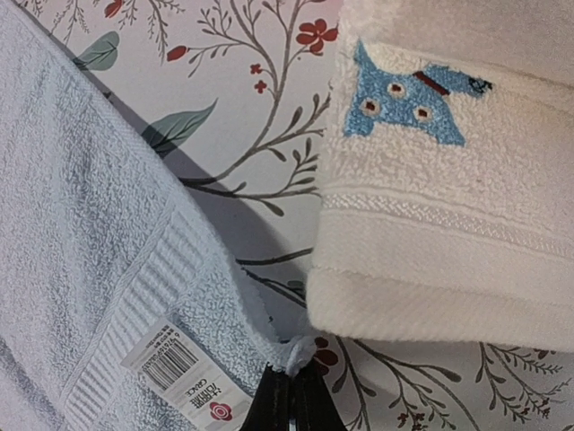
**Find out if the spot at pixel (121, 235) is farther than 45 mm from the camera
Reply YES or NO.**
YES.

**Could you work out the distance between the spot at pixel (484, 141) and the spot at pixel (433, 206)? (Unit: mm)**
I get 25 mm.

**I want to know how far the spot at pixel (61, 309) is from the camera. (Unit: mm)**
112 mm, roughly.

